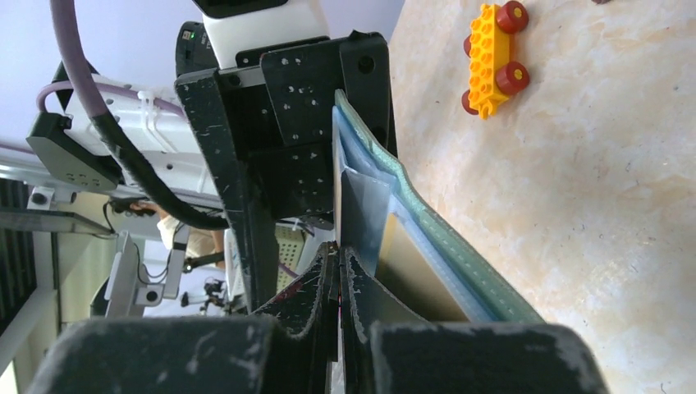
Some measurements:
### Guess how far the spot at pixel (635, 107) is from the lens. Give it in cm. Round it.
22 centimeters

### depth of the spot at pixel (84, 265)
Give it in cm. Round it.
409 centimeters

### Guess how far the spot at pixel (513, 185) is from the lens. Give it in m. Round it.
0.31 meters

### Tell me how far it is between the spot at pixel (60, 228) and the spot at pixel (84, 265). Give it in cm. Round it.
416 centimeters

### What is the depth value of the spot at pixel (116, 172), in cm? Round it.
38 centimeters

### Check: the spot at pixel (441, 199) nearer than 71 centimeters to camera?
Yes

